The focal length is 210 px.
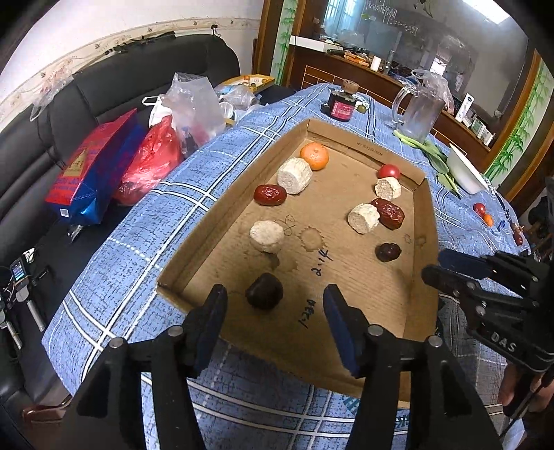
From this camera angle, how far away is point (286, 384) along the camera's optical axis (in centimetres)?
12.4

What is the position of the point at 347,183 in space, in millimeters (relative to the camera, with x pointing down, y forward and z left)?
(-64, 259, -92)

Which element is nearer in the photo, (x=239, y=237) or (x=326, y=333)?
(x=326, y=333)

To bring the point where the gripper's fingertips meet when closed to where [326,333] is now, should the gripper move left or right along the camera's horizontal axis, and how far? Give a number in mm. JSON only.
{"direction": "right", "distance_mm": 40}

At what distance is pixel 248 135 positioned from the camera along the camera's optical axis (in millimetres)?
278

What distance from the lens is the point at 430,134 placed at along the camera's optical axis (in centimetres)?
49.0

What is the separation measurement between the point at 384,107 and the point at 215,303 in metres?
0.71

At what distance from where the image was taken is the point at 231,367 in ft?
0.41

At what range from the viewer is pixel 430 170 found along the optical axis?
0.33 metres

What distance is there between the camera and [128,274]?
0.14 m

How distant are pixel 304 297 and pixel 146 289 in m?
0.13

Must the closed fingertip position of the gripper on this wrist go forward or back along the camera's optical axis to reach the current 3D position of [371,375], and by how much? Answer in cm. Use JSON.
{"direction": "back", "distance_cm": 8.0}

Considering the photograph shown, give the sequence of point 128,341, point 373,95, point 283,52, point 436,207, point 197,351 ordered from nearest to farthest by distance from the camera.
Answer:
point 197,351
point 128,341
point 436,207
point 373,95
point 283,52

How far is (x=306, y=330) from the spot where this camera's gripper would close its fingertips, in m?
0.05

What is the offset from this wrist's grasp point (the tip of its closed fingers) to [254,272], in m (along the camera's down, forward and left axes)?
(-0.002, 0.043, 0.017)

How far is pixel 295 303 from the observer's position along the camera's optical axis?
0.533 feet

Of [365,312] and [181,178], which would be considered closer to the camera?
[365,312]

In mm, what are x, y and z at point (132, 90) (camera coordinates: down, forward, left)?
(-597, 588, 604)

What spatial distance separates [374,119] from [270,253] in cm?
47.2

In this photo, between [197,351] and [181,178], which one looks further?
[181,178]

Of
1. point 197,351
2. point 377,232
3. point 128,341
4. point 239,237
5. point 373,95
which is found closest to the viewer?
point 197,351

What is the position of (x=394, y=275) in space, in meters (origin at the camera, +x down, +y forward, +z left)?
(0.043, 0.191, -0.121)

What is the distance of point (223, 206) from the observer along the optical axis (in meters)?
0.17

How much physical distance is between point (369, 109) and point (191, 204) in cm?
54.2

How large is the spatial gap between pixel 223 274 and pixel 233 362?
0.233 feet

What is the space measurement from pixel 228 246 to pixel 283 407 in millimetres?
140

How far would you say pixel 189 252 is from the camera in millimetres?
148
